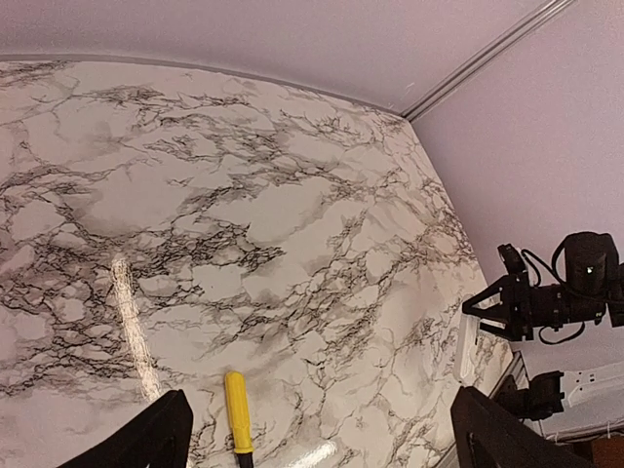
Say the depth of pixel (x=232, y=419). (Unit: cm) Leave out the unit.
27.5
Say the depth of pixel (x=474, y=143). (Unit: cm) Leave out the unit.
77.6
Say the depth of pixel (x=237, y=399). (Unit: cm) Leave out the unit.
28.3
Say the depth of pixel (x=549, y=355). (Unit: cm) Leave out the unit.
67.8
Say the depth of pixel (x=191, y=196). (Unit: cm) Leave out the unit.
36.2
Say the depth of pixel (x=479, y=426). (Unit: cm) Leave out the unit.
7.3
